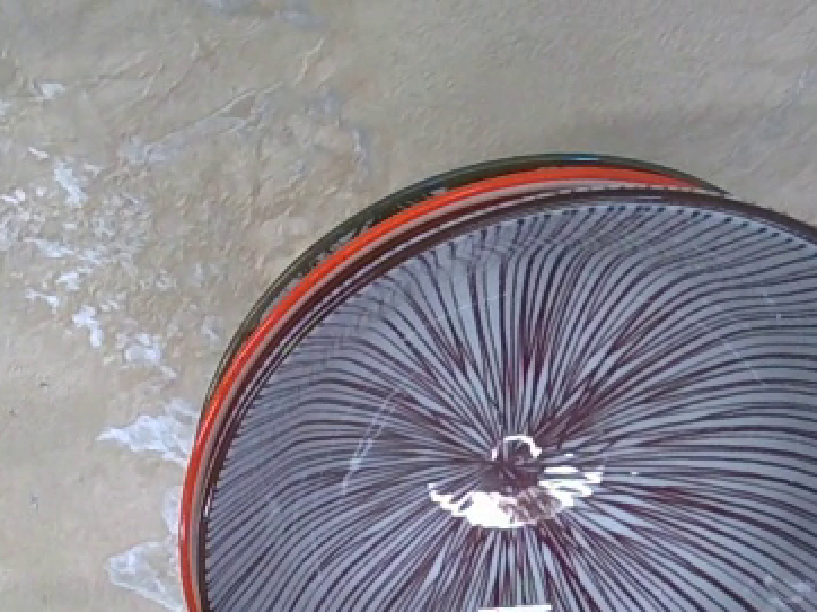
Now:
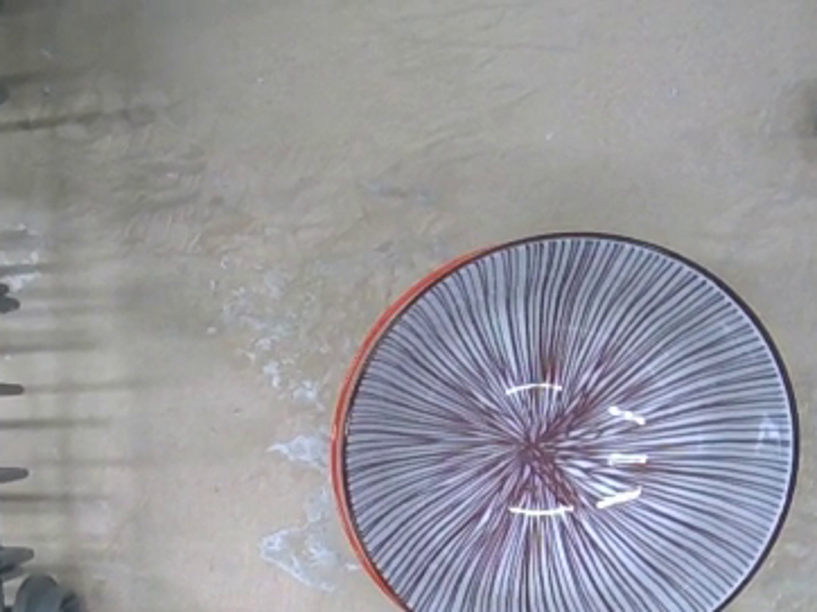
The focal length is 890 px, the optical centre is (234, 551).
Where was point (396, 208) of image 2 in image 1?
[255, 38]
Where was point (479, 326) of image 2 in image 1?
[416, 310]
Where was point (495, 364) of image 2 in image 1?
[450, 356]
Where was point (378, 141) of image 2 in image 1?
out of view
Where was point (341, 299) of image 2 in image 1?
[182, 200]
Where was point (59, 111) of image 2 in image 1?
out of view
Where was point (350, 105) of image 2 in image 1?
out of view
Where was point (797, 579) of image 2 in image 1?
out of view
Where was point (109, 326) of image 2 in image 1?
out of view
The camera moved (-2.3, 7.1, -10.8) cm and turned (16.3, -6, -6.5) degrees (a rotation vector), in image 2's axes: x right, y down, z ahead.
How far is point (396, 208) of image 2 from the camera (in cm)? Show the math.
In image 1: (255, 38)
Lens distortion: small
Corrected for the turn = (255, 38) rotated by (-16.3, 6, 6.5) degrees = (381, 341)
Parallax in y = 341 - 208 = 133 px
Pixels from centre = 341 - 551 = -210 px
Depth = (focal length * move down - pixels from centre * move ahead) / parallax = (890 * 7.1 - (-210) * (-10.8)) / 133 = (6319 - 2268) / 133 = 4051 / 133 = 30.5 cm
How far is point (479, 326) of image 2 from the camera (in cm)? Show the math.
In image 1: (416, 310)
Lens distortion: small
Corrected for the turn = (416, 310) rotated by (-16.3, 6, 6.5) degrees = (520, 593)
Parallax in y = 593 - 326 = 267 px
Pixels from centre = 593 - 551 = 42 px
Depth = (focal length * move down - pixels from centre * move ahead) / parallax = (890 * 7.1 - 42 * (-10.8)) / 267 = (6319 - (-453.6)) / 267 = 6772.6 / 267 = 25.4 cm
